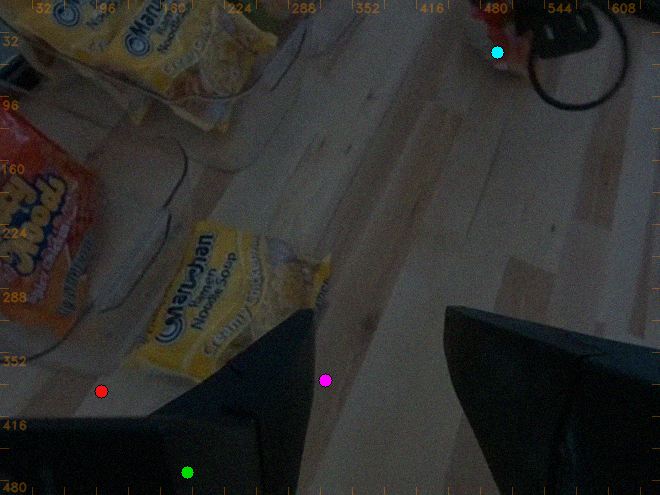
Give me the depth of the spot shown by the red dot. about 0.324 m
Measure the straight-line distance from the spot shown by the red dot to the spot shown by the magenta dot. about 0.164 m
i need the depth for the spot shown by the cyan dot about 0.509 m
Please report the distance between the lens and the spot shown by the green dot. about 0.041 m
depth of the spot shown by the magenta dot about 0.343 m
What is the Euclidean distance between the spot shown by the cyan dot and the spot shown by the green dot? about 0.567 m
